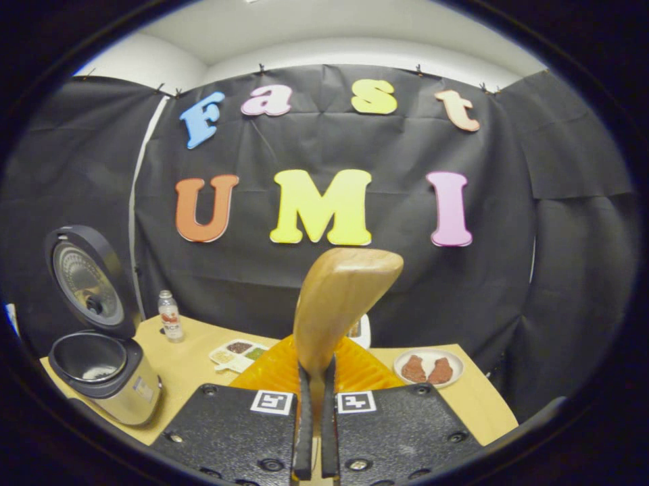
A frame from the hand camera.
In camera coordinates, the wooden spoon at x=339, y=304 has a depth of 0.085 m.
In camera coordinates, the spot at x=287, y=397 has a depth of 0.060 m.
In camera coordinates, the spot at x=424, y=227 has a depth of 0.717 m.
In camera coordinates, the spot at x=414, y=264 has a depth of 0.722 m.
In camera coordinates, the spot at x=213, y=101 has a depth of 0.760 m.
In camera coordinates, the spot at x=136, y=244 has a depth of 0.767 m.
